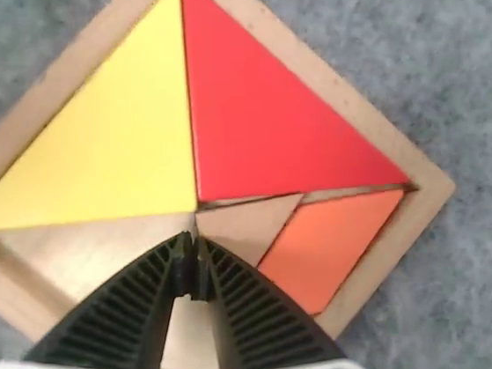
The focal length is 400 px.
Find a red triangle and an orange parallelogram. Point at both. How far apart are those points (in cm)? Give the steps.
Red triangle: pixel (260, 121), depth ≈ 12.5 cm
Orange parallelogram: pixel (326, 241), depth ≈ 12.8 cm
Difference in the image plane ≈ 4.4 cm
Depth difference = 12.8 - 12.5 = 0.3 cm
Straight-line distance = √(difference in the image plane² + depth difference²) = √(4.4² + 0.3²) = 4.4 cm
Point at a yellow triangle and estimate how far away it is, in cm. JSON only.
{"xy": [111, 149], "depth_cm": 12.1}
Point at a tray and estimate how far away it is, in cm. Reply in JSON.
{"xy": [428, 210], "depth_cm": 13.2}
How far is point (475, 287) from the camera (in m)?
0.142
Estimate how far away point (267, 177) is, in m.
0.125
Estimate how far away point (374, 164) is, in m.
0.129
